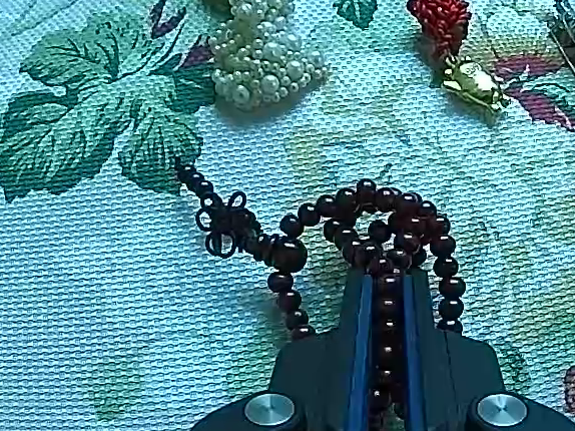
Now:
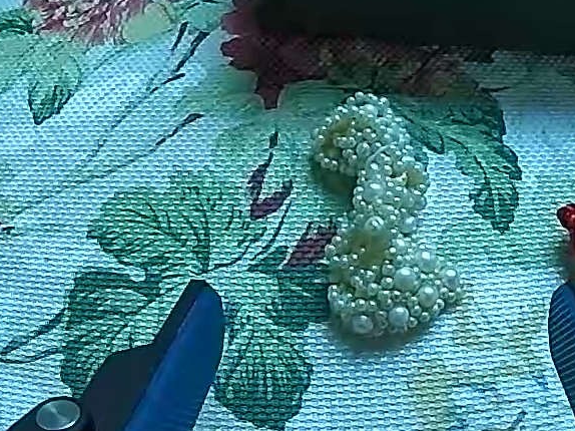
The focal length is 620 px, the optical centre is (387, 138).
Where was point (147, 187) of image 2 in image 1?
[69, 28]
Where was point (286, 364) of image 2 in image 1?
[181, 140]
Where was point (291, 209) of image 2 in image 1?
[184, 27]
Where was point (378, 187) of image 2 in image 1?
out of view
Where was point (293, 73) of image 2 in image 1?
out of view
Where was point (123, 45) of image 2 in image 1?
out of view
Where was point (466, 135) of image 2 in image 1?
out of view
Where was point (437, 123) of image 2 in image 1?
out of view
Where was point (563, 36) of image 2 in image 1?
out of view
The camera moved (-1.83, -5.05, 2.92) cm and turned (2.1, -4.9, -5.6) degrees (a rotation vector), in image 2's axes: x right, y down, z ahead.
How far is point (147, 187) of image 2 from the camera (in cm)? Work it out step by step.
Same point in image 1: (69, 28)
Lens distortion: too large to triangulate
Estimated depth ≈ 15.6 cm
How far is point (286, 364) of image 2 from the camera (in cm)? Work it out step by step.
Same point in image 1: (181, 140)
Lens distortion: too large to triangulate
Estimated depth ≈ 13.5 cm
